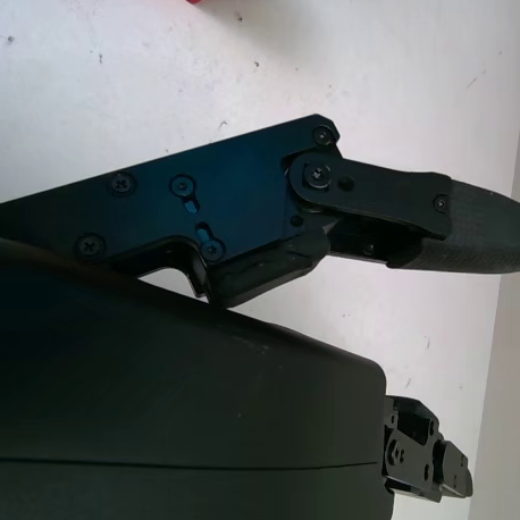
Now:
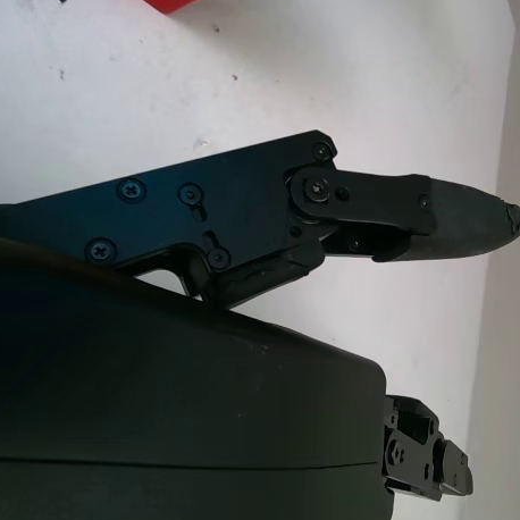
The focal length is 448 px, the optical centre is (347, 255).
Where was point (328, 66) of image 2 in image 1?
[346, 55]
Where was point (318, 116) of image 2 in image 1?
[335, 103]
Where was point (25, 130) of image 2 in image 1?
[68, 108]
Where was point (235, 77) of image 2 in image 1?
[257, 64]
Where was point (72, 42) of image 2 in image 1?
[109, 29]
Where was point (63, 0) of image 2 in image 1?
out of view
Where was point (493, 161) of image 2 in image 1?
[509, 154]
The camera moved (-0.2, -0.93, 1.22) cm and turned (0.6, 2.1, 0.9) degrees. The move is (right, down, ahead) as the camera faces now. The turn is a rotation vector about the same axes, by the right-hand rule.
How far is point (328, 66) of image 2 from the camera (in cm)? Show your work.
Match in image 1: (346, 55)
Lens distortion: small
With the camera's turn undone = (346, 55) rotated by (-0.6, -2.1, -0.9) degrees = (327, 61)
Shift in y = 61 - 66 = -5 px, too small to triangulate
Estimated depth ≈ 32.2 cm
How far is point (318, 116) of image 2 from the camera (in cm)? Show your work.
Match in image 1: (335, 103)
Lens distortion: small
With the camera's turn undone = (335, 103) rotated by (-0.6, -2.1, -0.9) degrees = (316, 108)
Shift in y = 108 - 116 = -8 px, too small to triangulate
Estimated depth ≈ 31.2 cm
